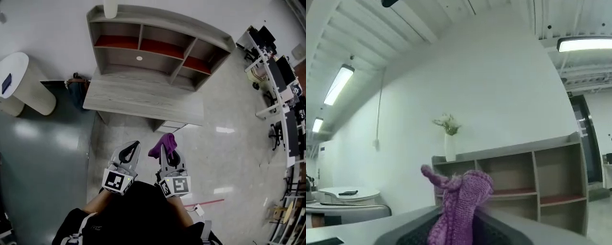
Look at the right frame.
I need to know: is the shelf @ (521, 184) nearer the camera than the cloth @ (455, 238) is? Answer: No.
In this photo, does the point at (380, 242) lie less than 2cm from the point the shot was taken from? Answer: No.
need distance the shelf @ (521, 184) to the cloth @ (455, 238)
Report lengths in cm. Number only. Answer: 72.6
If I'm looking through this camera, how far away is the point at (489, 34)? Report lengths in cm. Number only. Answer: 107.4
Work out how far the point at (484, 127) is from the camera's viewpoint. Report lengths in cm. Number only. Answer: 83.6
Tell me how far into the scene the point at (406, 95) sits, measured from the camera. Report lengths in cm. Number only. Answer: 132.2
